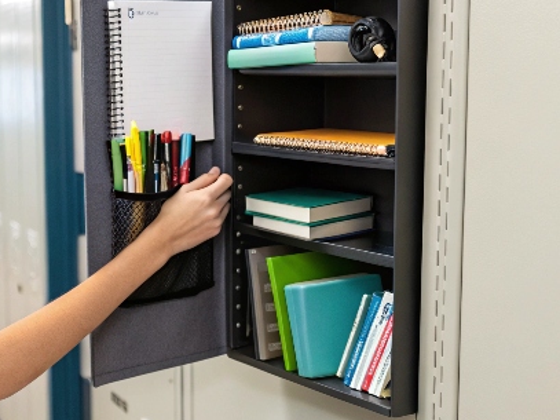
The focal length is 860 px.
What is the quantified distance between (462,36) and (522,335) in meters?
0.47

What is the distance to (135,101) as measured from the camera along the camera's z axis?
156cm

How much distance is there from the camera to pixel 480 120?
1.34 m

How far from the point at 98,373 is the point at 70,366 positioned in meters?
1.80

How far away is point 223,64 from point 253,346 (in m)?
0.58

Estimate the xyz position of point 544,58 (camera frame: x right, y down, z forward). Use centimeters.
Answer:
(38, -22, 124)

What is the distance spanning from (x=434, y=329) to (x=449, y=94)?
0.40m

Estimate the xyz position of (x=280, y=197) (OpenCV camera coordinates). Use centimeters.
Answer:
(0, -2, 168)

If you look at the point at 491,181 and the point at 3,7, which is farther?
the point at 3,7

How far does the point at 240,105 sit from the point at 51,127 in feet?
5.53

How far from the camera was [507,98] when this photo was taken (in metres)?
1.30

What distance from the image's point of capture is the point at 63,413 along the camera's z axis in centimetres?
332

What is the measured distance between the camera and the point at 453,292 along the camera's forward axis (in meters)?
1.42

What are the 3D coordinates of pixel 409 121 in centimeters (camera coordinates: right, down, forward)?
(21, -14, 142)

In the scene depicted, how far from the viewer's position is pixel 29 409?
11.9 feet

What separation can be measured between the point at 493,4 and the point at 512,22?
1.9 inches

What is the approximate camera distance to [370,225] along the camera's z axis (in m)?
1.69

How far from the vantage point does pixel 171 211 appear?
1.61 m

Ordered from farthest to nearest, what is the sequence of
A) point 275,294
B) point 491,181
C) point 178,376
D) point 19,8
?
point 19,8 → point 178,376 → point 275,294 → point 491,181

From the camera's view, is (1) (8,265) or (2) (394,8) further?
(1) (8,265)

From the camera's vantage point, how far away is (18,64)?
343cm

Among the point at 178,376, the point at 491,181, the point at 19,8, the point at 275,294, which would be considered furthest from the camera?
the point at 19,8

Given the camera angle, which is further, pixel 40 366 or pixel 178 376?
pixel 178 376
